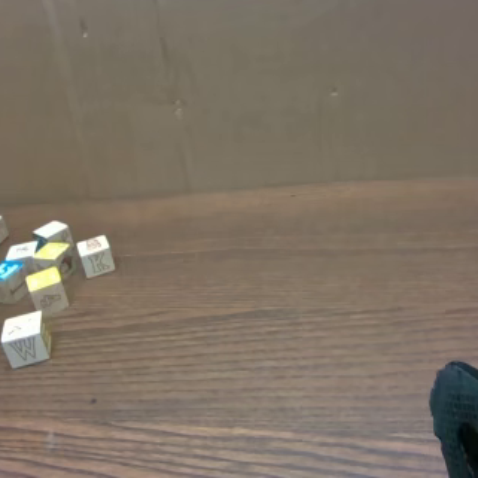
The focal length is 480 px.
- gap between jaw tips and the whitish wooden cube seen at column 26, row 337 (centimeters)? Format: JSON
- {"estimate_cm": 32.4}
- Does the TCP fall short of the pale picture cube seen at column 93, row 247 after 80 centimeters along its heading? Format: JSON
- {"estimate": false}
